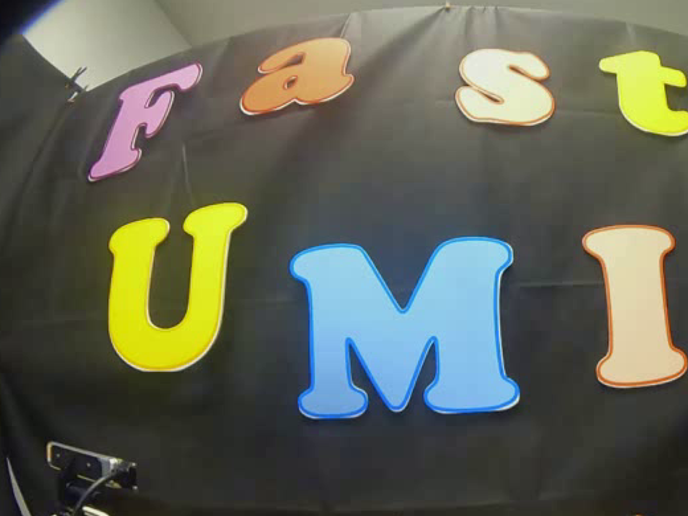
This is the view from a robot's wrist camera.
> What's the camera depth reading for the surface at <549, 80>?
~29.1 inches
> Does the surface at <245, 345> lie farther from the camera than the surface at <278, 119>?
nope
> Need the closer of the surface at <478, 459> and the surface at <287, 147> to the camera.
the surface at <478, 459>
